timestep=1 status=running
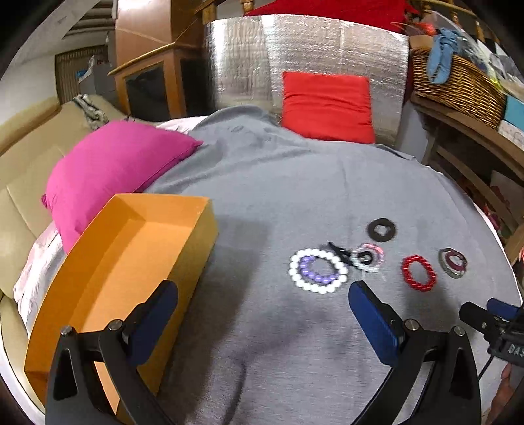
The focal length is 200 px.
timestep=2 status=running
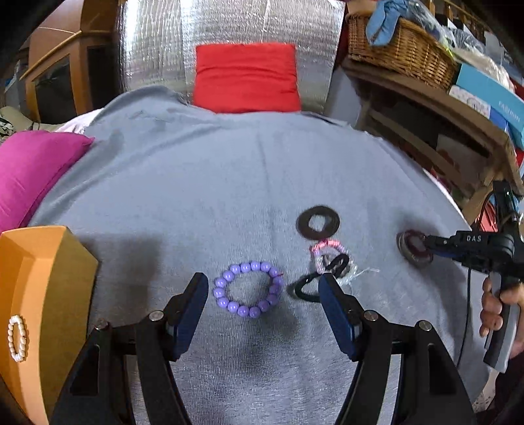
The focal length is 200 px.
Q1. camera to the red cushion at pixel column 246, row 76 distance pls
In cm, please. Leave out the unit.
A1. 59.3

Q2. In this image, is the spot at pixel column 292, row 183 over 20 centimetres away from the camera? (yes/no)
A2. yes

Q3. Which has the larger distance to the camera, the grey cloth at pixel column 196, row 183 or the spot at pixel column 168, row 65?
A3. spot at pixel column 168, row 65

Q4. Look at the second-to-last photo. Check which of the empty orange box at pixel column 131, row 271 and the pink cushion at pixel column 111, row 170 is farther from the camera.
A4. pink cushion

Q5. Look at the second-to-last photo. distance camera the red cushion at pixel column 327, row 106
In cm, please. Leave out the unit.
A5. 70.4

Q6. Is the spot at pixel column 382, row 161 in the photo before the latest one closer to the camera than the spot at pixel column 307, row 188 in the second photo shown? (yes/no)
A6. no

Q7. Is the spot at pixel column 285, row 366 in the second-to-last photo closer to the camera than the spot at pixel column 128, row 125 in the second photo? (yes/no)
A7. yes

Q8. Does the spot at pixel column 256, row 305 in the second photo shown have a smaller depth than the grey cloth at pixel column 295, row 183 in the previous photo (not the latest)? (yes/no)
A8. yes

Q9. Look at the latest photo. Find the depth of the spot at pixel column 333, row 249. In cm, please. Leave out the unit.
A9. 20.8

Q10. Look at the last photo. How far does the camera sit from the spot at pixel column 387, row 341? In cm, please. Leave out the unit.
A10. 5.5

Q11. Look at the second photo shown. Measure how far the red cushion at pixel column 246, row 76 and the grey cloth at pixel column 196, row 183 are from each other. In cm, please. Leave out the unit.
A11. 58.3

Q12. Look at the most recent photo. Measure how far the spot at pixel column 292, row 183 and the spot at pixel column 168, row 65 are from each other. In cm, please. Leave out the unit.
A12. 84.7

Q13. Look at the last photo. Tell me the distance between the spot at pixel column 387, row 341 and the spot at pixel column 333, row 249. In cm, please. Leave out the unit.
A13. 15.7

